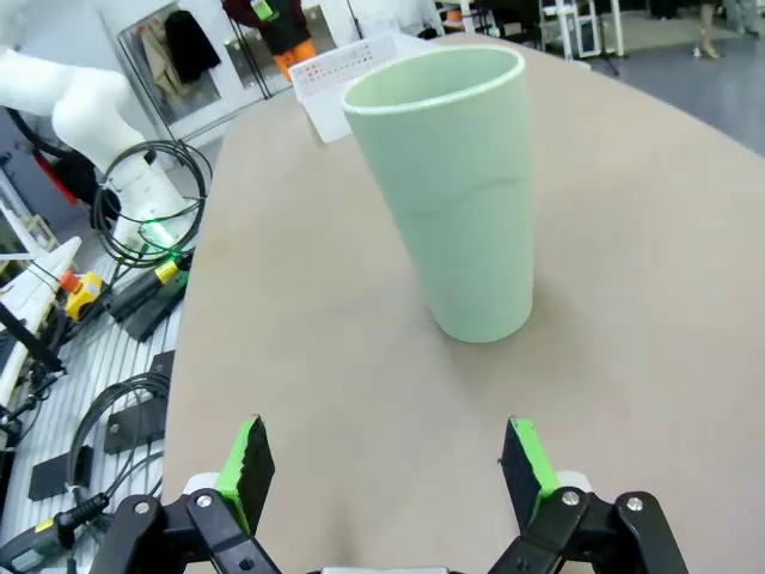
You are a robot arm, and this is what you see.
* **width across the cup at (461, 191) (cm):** 7.3
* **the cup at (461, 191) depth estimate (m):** 0.178
